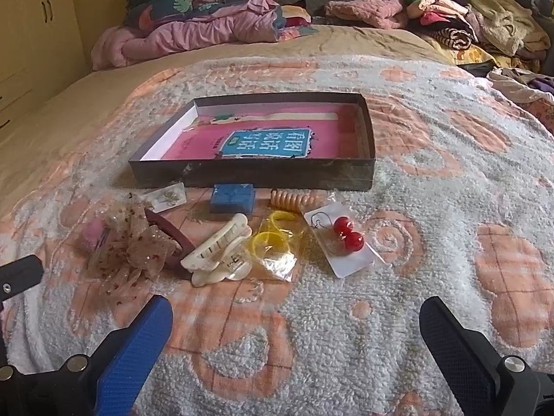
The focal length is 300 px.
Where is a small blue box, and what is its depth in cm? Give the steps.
Pixel: (231, 198)
Edge pixels: (210, 198), (255, 200)
Size in the image = √((255 - 210)² + (200 - 198)²) = 45 px
True size ≈ 4.5 cm
Distance = focal length · true size / size in the image = 300 · 4.5 / 45 = 30.0 cm
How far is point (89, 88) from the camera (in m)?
1.030
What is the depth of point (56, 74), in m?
1.841
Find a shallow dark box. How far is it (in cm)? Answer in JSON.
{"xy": [250, 175], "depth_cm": 33.2}
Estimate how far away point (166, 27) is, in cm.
122.6
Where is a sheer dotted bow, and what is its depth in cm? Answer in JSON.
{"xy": [132, 249], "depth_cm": 23.5}
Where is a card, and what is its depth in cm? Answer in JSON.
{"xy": [347, 237], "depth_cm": 25.4}
